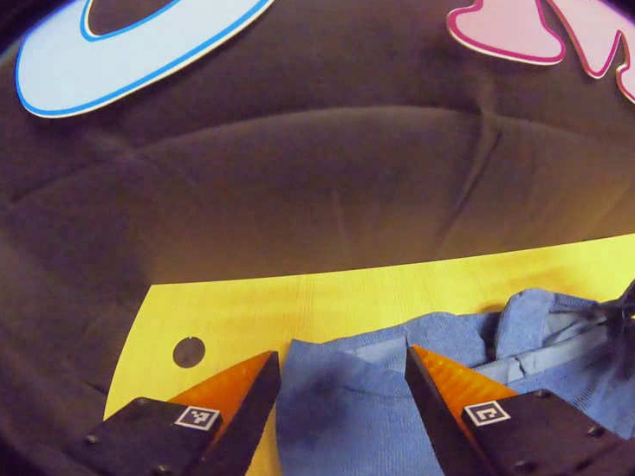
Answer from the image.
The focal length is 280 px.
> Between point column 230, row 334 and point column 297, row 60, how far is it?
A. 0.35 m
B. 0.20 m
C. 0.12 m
A
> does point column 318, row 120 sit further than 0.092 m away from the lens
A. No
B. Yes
B
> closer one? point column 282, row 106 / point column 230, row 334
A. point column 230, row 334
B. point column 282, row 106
B
